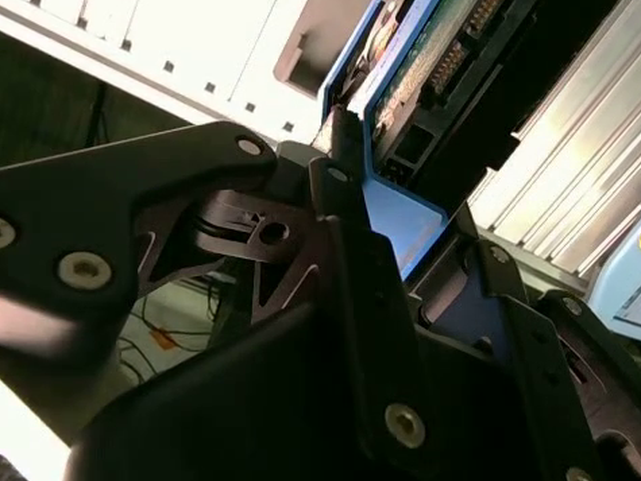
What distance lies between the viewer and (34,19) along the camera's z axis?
1.515 feet

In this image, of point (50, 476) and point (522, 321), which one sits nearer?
point (50, 476)

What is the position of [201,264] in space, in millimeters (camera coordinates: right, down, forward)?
(-24, 5, 110)

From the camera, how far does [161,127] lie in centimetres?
138.0

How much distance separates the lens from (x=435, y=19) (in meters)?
0.136

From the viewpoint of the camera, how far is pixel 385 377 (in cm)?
7.5

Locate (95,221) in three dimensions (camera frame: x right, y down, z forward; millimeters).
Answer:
(-33, -3, 80)

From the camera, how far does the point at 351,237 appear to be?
3.79 inches

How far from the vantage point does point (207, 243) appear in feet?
0.357

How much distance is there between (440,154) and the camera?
13.3 centimetres

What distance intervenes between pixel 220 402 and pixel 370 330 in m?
0.024

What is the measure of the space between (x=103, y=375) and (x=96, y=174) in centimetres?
3.2

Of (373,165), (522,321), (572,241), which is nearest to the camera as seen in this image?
(522,321)

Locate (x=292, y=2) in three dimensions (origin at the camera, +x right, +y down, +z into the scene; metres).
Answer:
(-0.024, -0.201, 0.439)

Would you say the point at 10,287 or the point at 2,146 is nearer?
the point at 10,287

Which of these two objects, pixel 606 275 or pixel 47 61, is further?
pixel 47 61

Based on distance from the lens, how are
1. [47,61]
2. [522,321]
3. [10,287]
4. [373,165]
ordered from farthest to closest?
1. [47,61]
2. [373,165]
3. [522,321]
4. [10,287]

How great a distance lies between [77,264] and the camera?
7.3 cm

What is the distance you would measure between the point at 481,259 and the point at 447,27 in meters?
0.057

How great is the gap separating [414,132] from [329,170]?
28 millimetres

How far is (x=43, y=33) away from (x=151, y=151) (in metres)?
0.458

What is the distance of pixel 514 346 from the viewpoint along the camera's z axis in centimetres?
9.5

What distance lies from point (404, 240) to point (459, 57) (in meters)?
0.048
